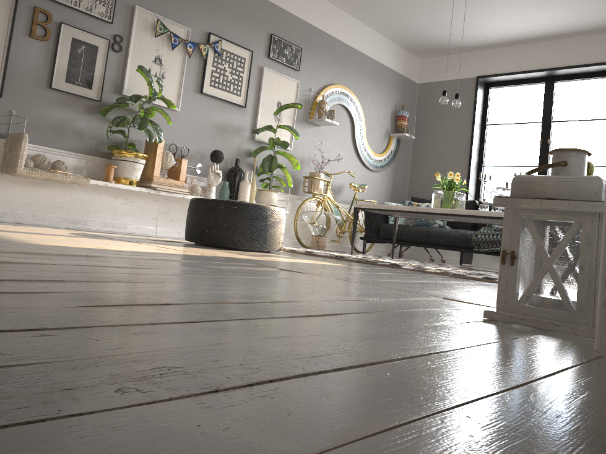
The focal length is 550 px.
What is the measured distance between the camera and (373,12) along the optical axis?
6638 millimetres

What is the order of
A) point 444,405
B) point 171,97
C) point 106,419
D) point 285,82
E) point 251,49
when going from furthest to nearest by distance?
1. point 285,82
2. point 251,49
3. point 171,97
4. point 444,405
5. point 106,419

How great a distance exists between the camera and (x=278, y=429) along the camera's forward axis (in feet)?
1.55

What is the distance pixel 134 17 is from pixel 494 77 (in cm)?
490

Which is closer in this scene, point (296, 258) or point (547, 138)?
point (296, 258)

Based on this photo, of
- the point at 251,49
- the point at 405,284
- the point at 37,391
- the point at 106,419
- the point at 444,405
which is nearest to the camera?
the point at 106,419

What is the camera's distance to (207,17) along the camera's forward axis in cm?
518

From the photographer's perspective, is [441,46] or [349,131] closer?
[349,131]

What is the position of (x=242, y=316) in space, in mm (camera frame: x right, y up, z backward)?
(-113, -166, -1040)

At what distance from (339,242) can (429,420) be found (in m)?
6.46

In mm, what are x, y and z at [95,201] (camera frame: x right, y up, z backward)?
(-1711, 208, -4518)

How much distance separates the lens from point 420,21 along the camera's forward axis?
674 centimetres

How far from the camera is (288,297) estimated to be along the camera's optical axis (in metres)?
1.41

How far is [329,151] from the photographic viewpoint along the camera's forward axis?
6712 millimetres

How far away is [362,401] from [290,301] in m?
0.76

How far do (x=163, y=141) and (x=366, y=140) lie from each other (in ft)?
10.8

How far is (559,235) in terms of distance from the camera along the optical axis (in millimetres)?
1396

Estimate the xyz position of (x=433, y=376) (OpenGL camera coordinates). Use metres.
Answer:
(0.17, -0.19, -0.73)

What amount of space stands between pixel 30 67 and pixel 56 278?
3.41 meters

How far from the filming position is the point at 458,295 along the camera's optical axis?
211 cm

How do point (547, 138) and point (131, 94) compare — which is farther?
point (547, 138)

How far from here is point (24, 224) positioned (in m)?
3.95

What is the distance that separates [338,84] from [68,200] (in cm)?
367
